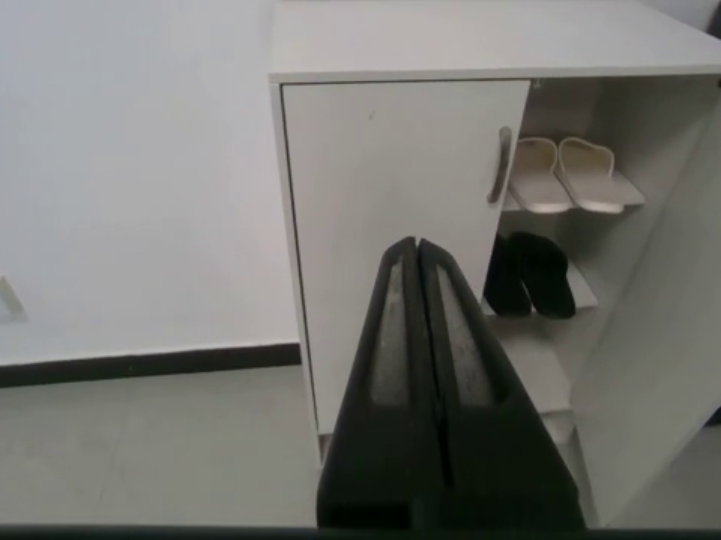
> Say the depth of the point at (263, 371).
A. 612 mm
B. 319 mm
C. 1176 mm
C
> Quick one: depth of the point at (110, 362)?
A. 1123 mm
B. 2308 mm
C. 547 mm
D. 266 mm
A
> Please report the distance between the lens and the point at (5, 134).
A. 2098 mm
B. 3440 mm
C. 780 mm
D. 1279 mm
C
> How far is the point at (685, 149) from the point at (5, 134)?
A. 1459 mm
B. 667 mm
C. 986 mm
C
